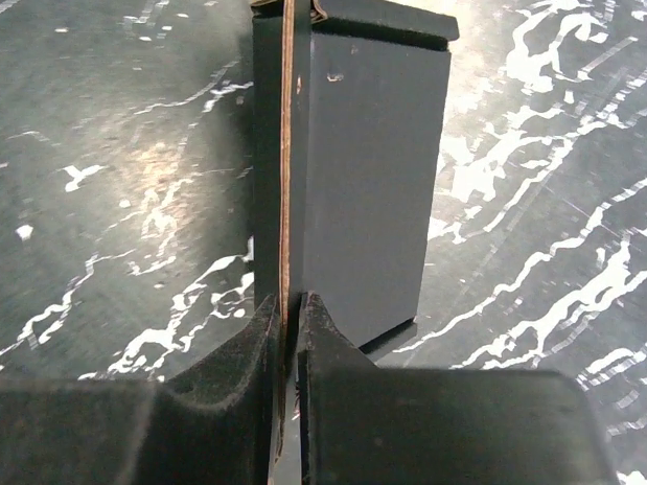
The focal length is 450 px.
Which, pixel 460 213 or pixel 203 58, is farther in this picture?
pixel 460 213

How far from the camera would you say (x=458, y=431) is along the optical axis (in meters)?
0.03

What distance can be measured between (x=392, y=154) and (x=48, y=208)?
143 millimetres

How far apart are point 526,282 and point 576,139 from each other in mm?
75

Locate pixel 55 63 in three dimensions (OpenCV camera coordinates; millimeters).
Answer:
(-101, -68, 169)

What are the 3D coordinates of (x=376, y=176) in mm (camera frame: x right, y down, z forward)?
(20, -25, 171)

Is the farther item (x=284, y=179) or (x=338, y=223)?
(x=338, y=223)

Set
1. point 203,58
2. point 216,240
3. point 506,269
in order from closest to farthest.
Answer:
point 203,58, point 216,240, point 506,269

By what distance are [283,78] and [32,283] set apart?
15.3 centimetres

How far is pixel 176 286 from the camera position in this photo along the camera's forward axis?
0.21 m

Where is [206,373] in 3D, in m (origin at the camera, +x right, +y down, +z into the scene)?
(-0.021, 0.024, 0.081)

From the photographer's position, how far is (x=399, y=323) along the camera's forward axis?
220 mm

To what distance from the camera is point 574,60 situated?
0.668 feet

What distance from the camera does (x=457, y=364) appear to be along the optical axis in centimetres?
25.1

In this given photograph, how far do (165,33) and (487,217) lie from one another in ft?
0.54

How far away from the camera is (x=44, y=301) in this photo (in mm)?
199

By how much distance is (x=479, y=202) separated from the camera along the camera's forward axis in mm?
219

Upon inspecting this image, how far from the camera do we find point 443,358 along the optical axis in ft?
0.81

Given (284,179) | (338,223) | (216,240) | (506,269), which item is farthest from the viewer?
(506,269)

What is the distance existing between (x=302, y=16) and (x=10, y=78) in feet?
0.40

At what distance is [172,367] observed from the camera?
0.22m

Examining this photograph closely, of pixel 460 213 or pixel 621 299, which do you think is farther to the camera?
pixel 621 299

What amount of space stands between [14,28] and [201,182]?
0.09 m
